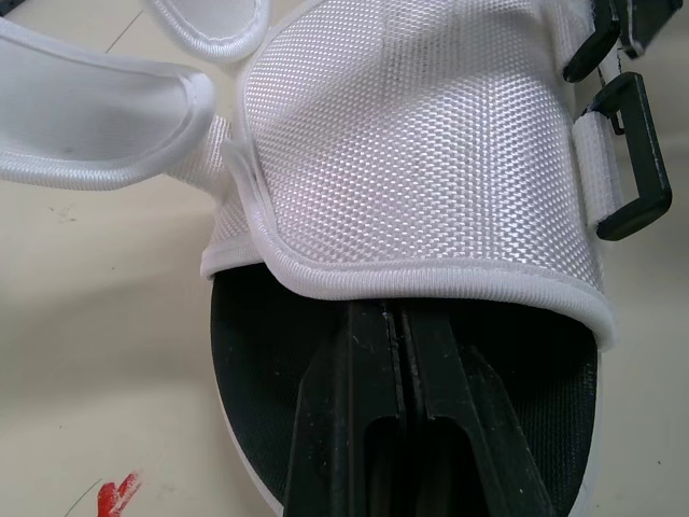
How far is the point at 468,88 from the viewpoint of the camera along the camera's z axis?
0.088 metres

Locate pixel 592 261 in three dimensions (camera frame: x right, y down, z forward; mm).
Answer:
(50, 1, 85)

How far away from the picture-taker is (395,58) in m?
0.096

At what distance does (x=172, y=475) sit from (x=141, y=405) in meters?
0.024

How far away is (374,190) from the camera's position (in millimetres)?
85

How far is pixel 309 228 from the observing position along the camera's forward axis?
0.279ft

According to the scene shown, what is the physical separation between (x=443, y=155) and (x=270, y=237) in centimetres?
3.8

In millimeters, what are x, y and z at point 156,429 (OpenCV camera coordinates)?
(-51, 46, 114)

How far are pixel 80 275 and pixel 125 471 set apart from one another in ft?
0.272

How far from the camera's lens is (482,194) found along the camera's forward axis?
0.260ft

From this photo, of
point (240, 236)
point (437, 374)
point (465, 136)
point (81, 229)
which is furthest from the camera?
point (81, 229)

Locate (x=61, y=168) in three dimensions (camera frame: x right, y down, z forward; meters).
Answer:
(-0.058, -0.018, 0.086)

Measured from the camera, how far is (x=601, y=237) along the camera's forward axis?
3.46 inches

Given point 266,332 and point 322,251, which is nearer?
point 322,251

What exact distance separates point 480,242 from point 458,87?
0.036m

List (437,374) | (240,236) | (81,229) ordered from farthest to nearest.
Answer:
(81,229), (240,236), (437,374)

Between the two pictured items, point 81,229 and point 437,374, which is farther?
point 81,229

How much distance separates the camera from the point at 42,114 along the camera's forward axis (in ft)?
0.297

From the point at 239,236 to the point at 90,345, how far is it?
0.238ft

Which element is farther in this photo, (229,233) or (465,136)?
(229,233)

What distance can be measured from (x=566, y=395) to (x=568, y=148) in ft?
0.176

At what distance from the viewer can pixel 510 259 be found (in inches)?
2.86

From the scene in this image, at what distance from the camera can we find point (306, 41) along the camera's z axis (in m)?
0.115
